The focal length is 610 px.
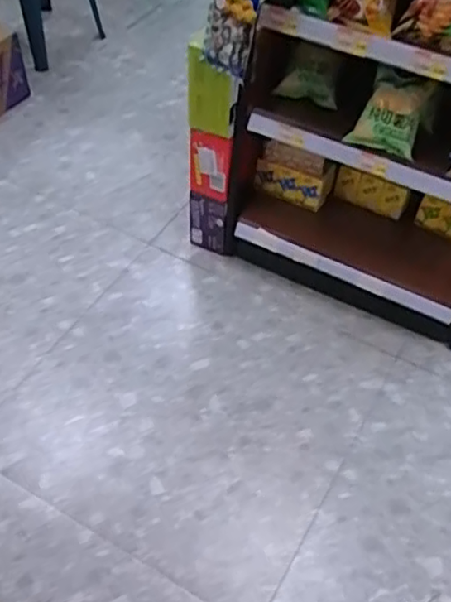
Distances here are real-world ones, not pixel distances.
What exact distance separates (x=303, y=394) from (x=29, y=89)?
1.661 metres

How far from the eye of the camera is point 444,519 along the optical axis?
4.361 feet

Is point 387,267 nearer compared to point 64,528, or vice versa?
point 64,528

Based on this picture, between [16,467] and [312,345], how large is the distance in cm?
81.4

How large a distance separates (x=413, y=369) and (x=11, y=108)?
1715 mm

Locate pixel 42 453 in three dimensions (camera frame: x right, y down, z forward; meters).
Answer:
(-0.430, 0.359, 1.396)

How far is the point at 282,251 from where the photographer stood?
66.63 inches

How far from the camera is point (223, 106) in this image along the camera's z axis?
151.9cm

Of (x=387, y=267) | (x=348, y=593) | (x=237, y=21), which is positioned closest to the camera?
(x=348, y=593)

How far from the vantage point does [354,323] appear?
170.6cm

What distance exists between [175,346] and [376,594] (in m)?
0.767

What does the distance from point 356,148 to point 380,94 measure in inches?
4.99

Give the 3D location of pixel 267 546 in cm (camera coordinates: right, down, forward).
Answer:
(9.2, 53.5, 128.3)

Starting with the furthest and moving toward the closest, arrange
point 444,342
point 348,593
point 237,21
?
point 444,342 > point 237,21 > point 348,593

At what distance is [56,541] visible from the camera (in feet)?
4.130

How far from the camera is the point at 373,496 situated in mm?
1360

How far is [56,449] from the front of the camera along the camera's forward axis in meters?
1.403

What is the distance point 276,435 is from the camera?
1442mm

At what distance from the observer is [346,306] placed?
5.717 feet

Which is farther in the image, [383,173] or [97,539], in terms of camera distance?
[383,173]

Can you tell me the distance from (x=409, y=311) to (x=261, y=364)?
408 mm

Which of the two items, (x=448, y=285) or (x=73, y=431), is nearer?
(x=73, y=431)

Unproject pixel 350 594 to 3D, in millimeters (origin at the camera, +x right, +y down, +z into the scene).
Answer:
(259, 608, 1216)
